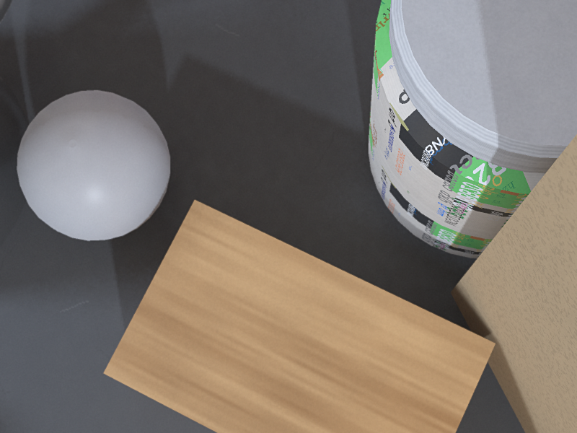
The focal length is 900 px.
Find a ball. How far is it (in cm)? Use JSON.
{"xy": [94, 165], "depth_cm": 24.8}
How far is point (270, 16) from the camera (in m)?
0.30
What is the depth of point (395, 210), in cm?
27.0
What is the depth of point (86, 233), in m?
0.26
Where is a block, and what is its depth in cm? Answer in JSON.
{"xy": [289, 342], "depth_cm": 24.4}
